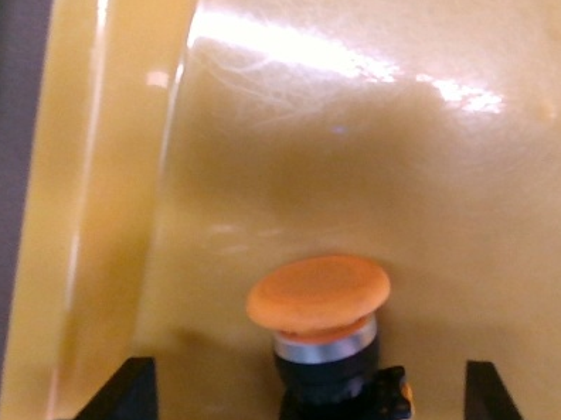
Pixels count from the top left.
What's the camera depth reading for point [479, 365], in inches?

Roughly 5 inches

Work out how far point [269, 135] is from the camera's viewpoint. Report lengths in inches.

Roughly 6 inches

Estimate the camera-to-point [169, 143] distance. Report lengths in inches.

Roughly 7 inches

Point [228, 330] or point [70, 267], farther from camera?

Point [228, 330]

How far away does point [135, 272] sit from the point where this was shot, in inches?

Roughly 7 inches

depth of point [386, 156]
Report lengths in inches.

Roughly 6 inches

